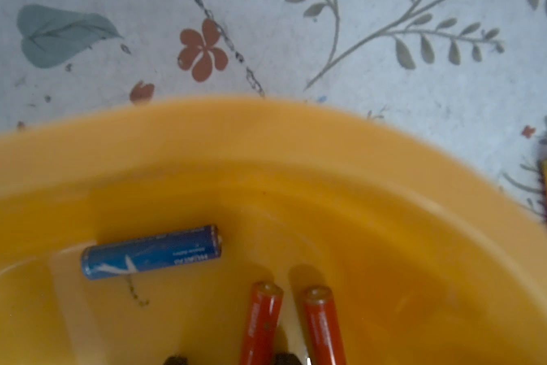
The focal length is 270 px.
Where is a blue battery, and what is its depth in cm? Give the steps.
Pixel: (185, 246)
Endpoints: (81, 265), (219, 240)
Span in pixels = √((219 − 81)² + (265 − 240)²) = 140 px
Physical span ≈ 4.2 cm
Depth = focal length × physical span / span in pixels = 270 × 4.2 / 140 = 8.1 cm
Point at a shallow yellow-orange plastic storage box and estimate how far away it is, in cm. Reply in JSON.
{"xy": [17, 355], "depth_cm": 9.1}
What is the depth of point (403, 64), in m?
0.083
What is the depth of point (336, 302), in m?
0.088
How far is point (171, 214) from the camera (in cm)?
8.7
